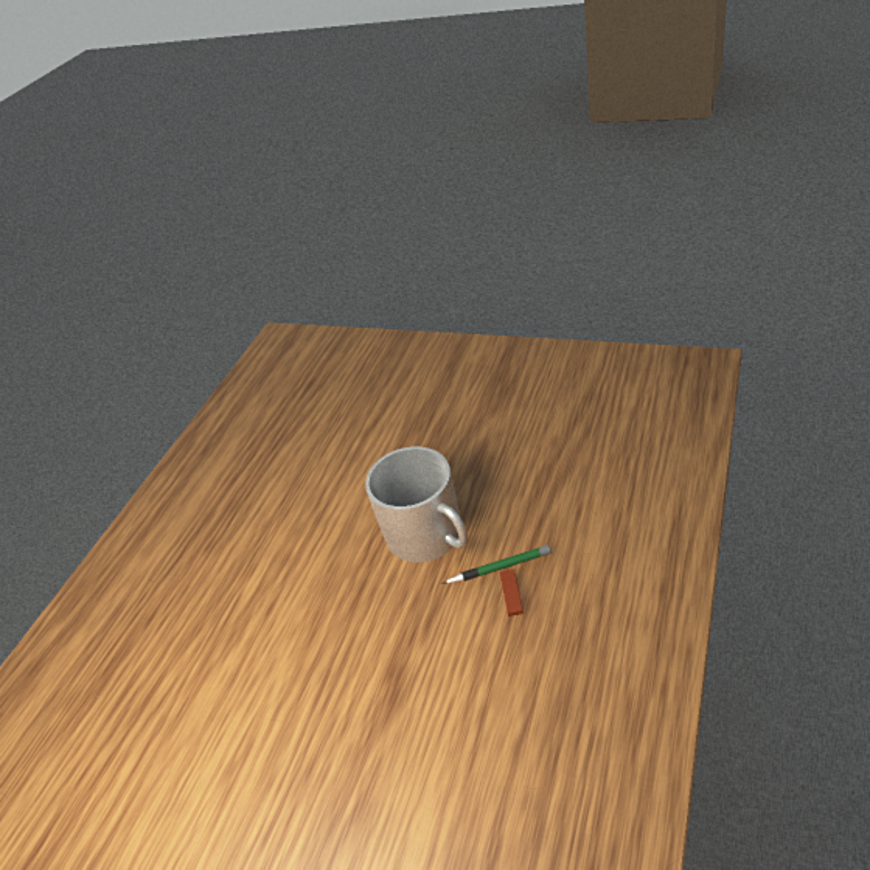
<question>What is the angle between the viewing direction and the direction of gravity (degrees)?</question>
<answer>48</answer>
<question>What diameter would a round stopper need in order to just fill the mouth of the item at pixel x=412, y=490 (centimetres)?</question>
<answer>8.9</answer>
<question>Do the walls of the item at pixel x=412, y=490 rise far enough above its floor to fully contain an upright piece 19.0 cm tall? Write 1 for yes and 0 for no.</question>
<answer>0</answer>
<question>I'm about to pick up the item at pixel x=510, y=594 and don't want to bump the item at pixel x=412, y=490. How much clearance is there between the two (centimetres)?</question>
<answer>4.8</answer>
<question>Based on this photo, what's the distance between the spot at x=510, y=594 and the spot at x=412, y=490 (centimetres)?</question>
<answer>18.8</answer>
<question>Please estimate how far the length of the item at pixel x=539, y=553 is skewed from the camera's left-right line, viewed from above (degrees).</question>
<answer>14</answer>
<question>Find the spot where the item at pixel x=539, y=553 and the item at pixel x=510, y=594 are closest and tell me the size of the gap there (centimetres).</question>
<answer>0.5</answer>
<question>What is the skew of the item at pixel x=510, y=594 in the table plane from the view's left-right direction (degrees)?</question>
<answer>85</answer>
